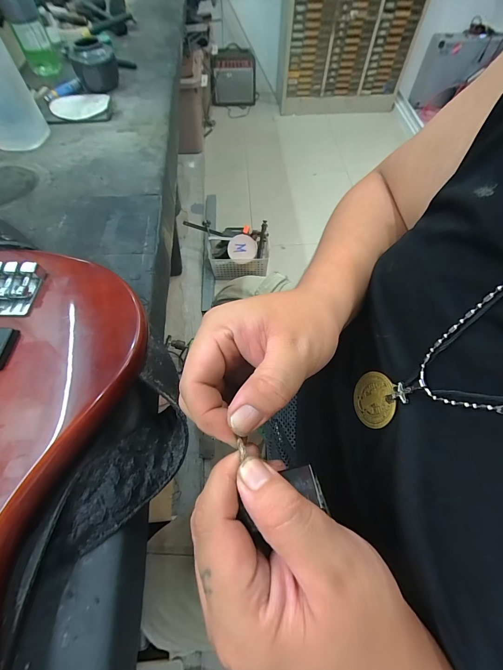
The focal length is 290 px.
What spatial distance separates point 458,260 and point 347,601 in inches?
7.37

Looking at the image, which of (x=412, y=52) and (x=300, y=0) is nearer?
(x=300, y=0)

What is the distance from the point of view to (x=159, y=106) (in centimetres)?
59.0

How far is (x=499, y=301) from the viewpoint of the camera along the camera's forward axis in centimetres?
15.4

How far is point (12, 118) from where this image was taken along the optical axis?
500 mm

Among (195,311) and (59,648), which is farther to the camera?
(195,311)

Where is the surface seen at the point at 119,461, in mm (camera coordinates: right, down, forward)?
(-116, 112, 255)

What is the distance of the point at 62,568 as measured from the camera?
22.3 cm

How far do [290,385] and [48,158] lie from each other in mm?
617

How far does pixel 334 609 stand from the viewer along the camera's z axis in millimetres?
118

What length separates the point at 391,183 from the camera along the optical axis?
320mm

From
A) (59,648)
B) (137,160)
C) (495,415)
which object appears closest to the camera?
(495,415)

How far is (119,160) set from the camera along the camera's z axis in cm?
49.8

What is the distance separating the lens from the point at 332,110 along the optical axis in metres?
2.076

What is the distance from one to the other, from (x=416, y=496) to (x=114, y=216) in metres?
0.479

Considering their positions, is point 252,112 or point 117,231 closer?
point 117,231

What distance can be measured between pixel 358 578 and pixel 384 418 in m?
0.118

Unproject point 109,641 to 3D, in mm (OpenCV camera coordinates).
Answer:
(-102, 220, 208)

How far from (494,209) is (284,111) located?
95.57 inches

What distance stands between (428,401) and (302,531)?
0.380 feet

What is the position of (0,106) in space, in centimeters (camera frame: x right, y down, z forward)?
(-41.8, -38.1, 48.2)

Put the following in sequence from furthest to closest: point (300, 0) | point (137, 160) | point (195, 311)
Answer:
1. point (300, 0)
2. point (195, 311)
3. point (137, 160)

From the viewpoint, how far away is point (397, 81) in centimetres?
199.3
